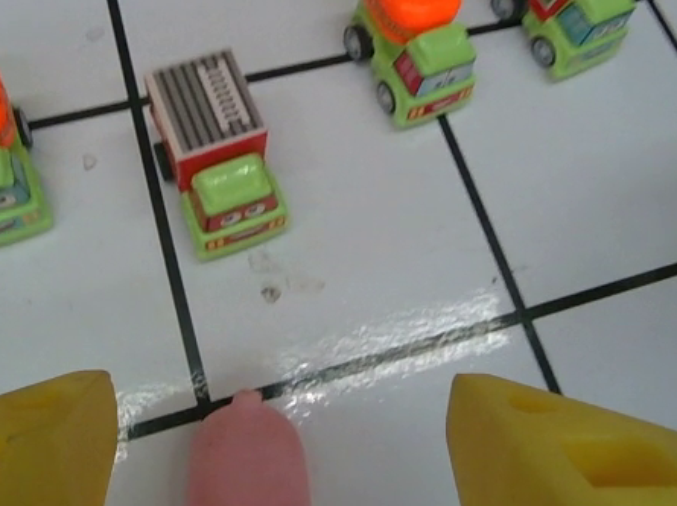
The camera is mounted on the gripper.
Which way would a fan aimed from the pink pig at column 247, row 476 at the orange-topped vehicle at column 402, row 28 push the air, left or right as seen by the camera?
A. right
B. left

A. right

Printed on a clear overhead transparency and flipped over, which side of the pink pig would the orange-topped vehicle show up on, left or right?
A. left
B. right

A. left

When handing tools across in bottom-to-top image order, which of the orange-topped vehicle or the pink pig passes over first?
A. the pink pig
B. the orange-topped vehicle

A. the pink pig

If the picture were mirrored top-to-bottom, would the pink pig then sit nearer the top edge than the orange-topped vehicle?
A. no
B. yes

B. yes

